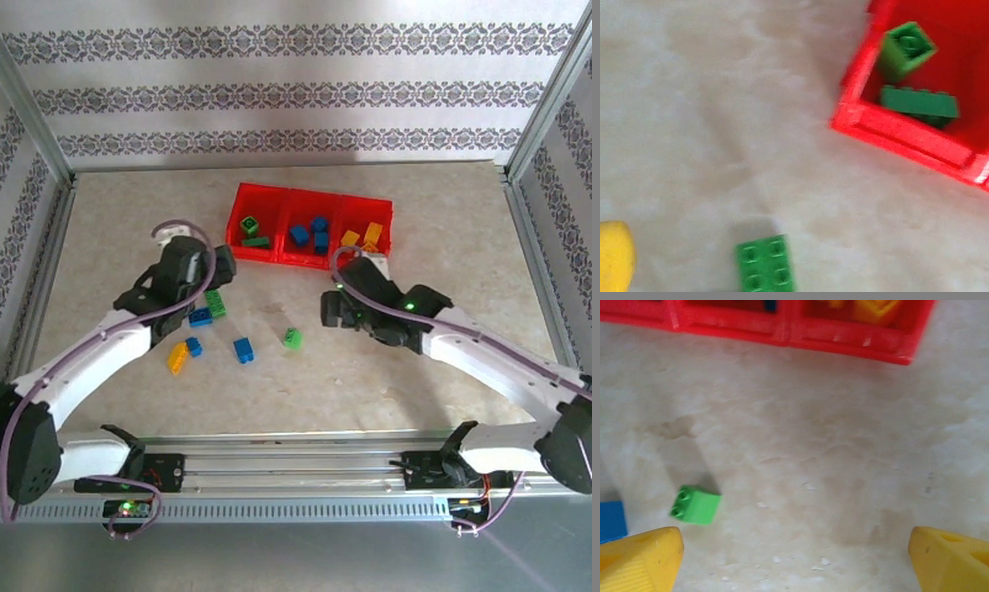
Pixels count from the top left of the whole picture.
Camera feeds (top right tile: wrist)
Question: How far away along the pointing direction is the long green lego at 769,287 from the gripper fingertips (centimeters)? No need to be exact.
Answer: around 8 cm

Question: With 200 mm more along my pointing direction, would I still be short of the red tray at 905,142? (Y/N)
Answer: N

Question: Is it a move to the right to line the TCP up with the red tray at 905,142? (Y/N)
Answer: Y

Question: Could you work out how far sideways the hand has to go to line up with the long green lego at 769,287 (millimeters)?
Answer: left 31 mm

